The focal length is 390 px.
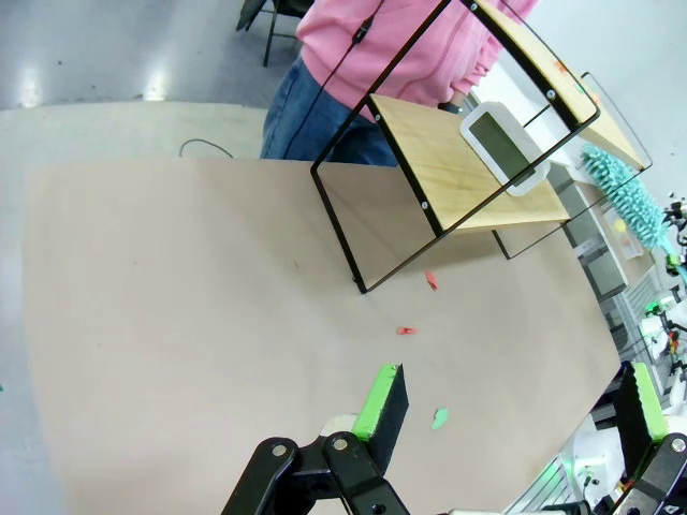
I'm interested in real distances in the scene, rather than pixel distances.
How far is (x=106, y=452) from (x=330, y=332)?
0.985 ft

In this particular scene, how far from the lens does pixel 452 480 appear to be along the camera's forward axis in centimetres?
44.9

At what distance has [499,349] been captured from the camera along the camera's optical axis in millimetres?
600

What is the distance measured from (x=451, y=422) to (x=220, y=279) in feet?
1.17

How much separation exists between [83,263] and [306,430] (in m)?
0.30

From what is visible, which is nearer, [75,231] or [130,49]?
[75,231]

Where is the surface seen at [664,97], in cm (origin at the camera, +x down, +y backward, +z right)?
(-98.3, -143.4, 170.8)

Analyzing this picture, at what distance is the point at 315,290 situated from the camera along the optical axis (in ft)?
1.67

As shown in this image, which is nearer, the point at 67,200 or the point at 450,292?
the point at 67,200

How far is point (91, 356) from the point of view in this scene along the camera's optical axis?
0.30 meters

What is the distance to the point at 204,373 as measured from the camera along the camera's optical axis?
1.270ft

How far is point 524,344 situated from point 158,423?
585 millimetres

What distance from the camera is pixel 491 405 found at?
1.777 ft

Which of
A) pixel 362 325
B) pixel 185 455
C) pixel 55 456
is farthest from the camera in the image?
pixel 362 325

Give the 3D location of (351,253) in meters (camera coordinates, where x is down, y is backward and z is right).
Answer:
(-0.033, -0.541, 0.000)

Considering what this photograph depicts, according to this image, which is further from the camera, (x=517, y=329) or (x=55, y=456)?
(x=517, y=329)

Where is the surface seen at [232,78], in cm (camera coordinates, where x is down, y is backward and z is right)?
(-90.0, -154.1, -53.9)

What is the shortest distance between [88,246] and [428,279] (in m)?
0.47

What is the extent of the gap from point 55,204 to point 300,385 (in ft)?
1.15

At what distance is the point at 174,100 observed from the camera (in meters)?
1.30

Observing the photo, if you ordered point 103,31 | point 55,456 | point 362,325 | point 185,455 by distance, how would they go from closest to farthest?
point 55,456, point 185,455, point 362,325, point 103,31

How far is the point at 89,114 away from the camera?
3.415 ft

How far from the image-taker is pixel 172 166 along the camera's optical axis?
472mm
